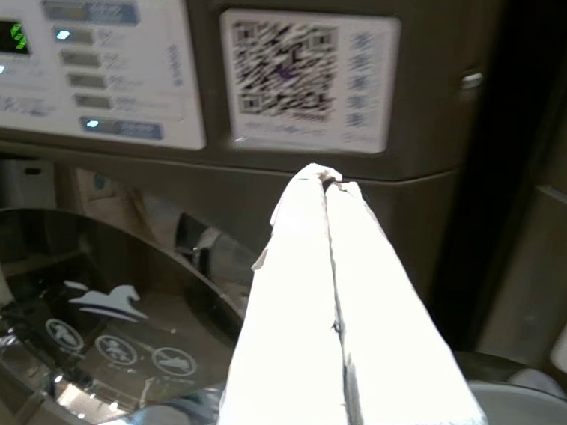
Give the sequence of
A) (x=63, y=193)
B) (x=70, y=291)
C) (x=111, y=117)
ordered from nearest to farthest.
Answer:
(x=111, y=117), (x=63, y=193), (x=70, y=291)

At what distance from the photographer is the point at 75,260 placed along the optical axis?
51.1cm

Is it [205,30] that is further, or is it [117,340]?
[117,340]

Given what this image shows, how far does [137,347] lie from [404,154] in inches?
16.34

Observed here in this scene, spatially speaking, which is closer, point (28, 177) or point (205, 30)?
point (205, 30)

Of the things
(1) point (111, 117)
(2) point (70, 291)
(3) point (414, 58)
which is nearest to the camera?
(3) point (414, 58)

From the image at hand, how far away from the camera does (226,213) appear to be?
37.7cm

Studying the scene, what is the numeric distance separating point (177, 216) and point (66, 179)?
10.2 cm

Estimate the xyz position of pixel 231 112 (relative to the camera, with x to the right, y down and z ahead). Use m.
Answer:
(-0.034, -0.065, 0.319)

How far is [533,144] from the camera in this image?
316 millimetres

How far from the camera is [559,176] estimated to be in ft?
0.999

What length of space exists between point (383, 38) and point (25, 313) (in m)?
0.551

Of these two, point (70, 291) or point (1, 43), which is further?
point (70, 291)

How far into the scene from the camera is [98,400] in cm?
71.0

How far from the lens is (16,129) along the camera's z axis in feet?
1.229

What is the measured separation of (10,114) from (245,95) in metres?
0.188

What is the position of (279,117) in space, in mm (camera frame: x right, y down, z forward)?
(-3, -61, 314)

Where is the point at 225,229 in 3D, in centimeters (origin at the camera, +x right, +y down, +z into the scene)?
(-4.6, 1.3, 39.0)

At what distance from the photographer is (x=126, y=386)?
0.651 meters

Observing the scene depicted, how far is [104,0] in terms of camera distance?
0.961ft

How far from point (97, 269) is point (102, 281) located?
0.018 m

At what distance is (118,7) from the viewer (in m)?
0.293

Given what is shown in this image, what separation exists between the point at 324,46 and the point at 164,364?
45.2cm
